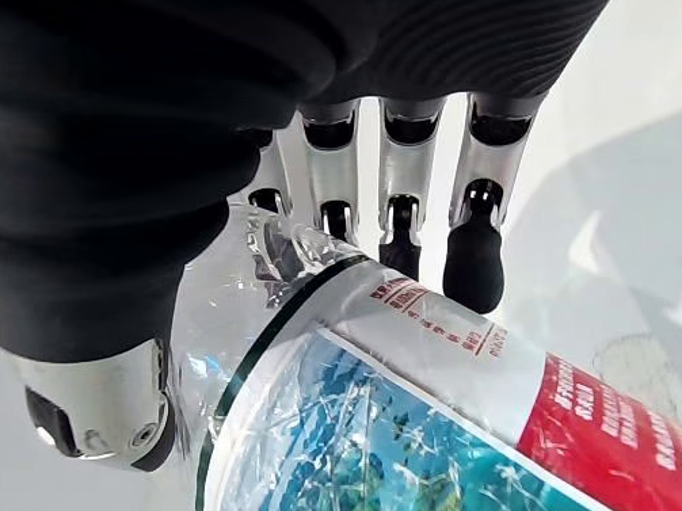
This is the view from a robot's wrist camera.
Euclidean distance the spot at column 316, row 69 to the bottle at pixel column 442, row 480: 7 cm
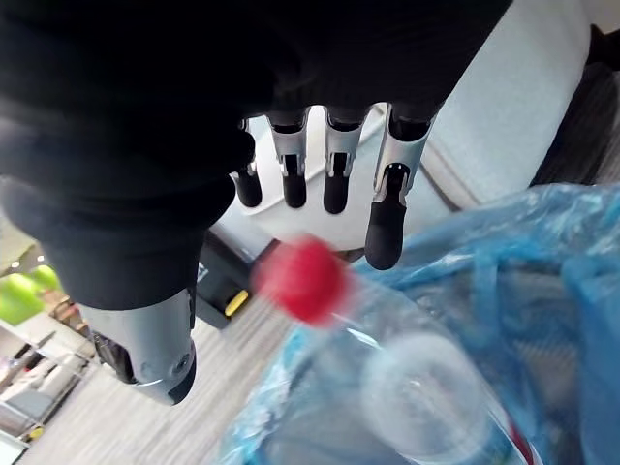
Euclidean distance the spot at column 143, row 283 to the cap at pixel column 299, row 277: 6 cm
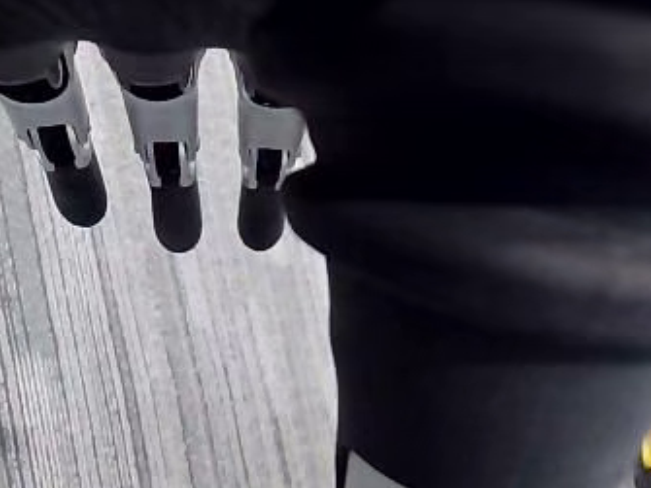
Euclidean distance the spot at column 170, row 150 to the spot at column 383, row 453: 11 cm
